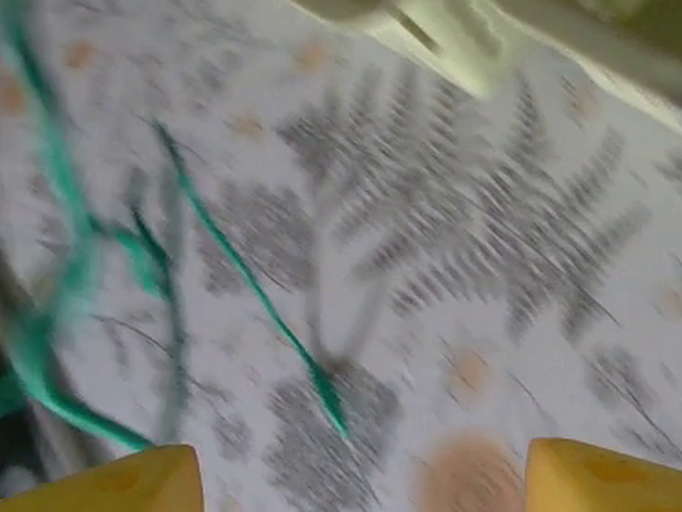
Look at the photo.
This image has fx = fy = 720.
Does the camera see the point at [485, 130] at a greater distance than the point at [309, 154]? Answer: No.
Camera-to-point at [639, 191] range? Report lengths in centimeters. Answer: Roughly 22.7 centimeters from the viewpoint.
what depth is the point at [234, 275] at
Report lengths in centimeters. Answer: Looks like 31.1 centimeters.
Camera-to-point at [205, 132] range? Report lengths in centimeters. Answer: Looks like 33.7 centimeters.
